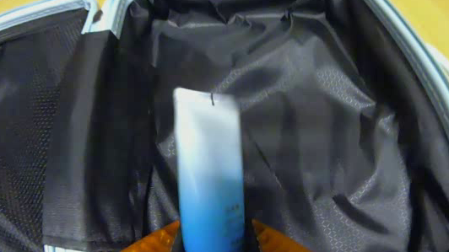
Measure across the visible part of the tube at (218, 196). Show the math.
True size ≈ 2.9 cm
Opposite edges: (178, 198), (243, 195)
Size in pixels = √((243 − 178)² + (198 − 195)²) = 65 px
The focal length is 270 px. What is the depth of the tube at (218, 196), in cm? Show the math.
Distance = focal length × true size / size in pixels = 270 × 2.9 / 65 = 12.0 cm
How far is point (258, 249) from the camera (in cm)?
10.5
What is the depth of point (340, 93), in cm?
21.5
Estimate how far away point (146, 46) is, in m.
0.230
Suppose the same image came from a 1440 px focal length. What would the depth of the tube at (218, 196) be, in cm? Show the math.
Distance = focal length × true size / size in pixels = 1440 × 2.9 / 65 = 64.2 cm
